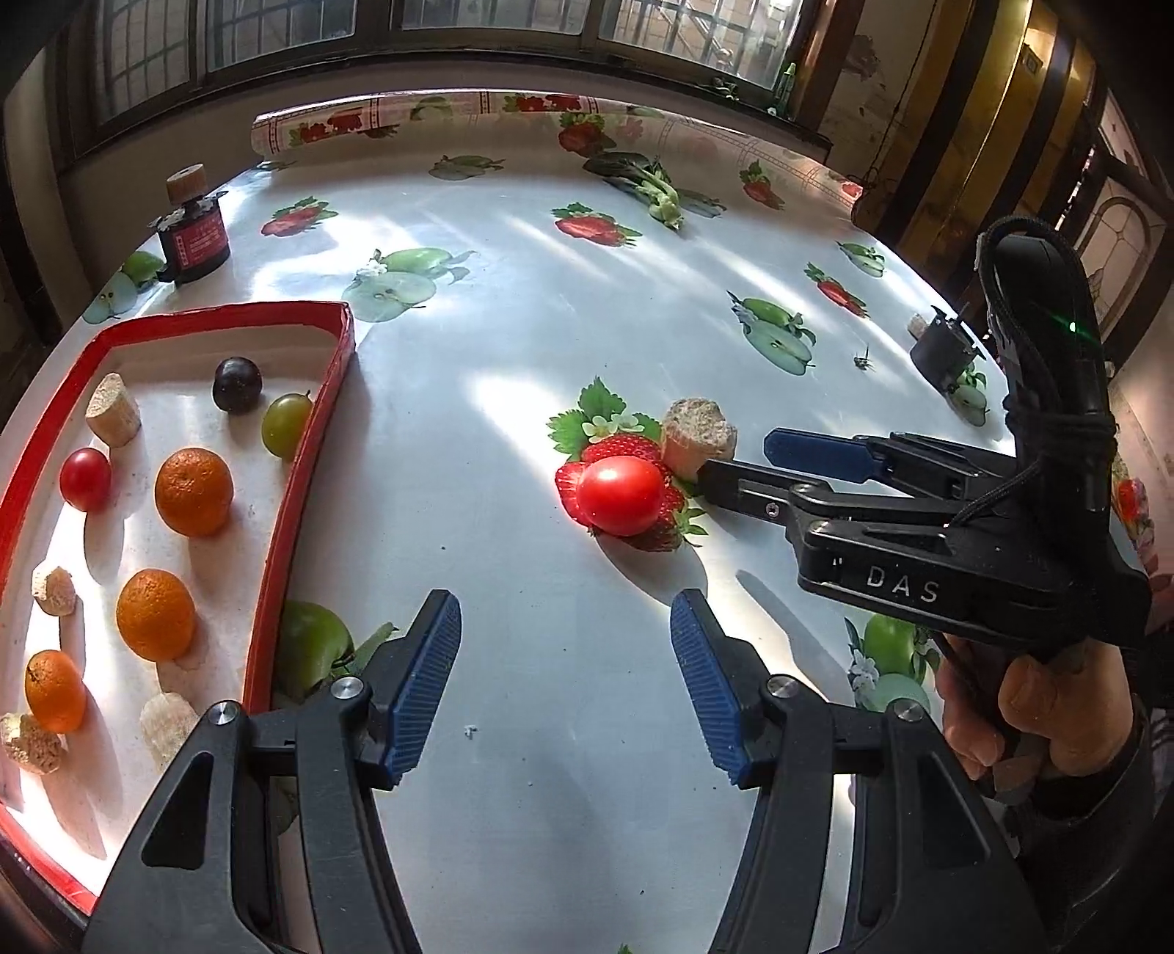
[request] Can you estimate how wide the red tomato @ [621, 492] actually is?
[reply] 3.1 cm
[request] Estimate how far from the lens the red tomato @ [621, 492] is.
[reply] 16.8 cm
